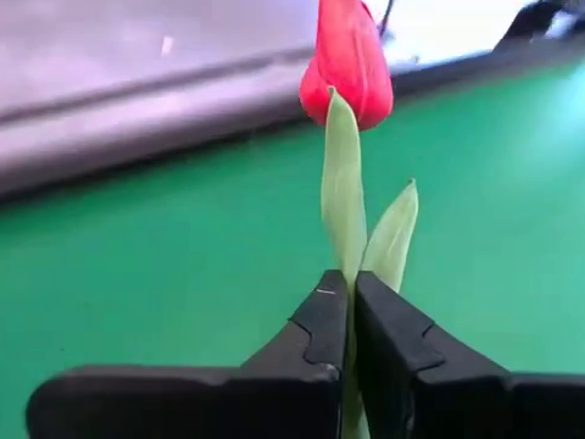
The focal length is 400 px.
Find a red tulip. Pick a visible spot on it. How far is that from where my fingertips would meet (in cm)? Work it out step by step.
Where the fingertips would meet: at (338, 292), depth: about 11.0 cm
Red tulip: at (349, 66), depth: about 11.7 cm
Forward = object depth - fingertip depth = 11.7 - 11.0 = 0.7 cm
Right of the fingertips: about 0.4 cm
Down from the fingertips: about -6.6 cm
Straight-line distance = sqrt(forward^2 + right^2 + down^2) = sqrt(0.7^2 + 0.4^2 + (-6.6)^2) = 6.6 cm
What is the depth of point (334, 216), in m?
0.112
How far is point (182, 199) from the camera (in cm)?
22.4
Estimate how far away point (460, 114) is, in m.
0.310
